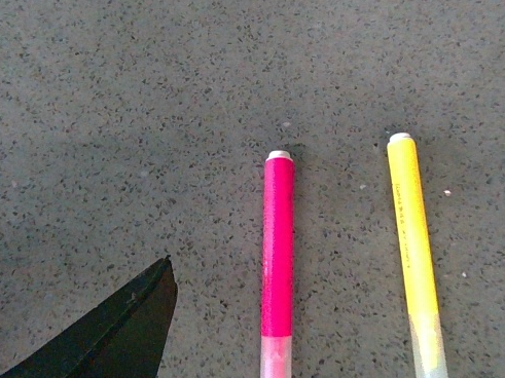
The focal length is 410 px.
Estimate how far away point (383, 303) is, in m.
0.21
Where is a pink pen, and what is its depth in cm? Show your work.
Pixel: (279, 165)
Endpoints: (262, 283), (292, 284)
Apparent size = √((292 − 262)² + (284 − 283)²) = 30 px
Physical size ≈ 1.5 cm
Distance from the camera = focal length × physical size / apparent size = 410 × 1.5 / 30 = 20.5 cm
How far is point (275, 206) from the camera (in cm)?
21.2
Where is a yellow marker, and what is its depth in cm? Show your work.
Pixel: (402, 157)
Endpoints: (402, 264), (431, 260)
Apparent size = √((431 − 402)² + (264 − 260)²) = 29 px
Physical size ≈ 1.4 cm
Distance from the camera = focal length × physical size / apparent size = 410 × 1.4 / 29 = 19.8 cm
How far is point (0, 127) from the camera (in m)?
0.24
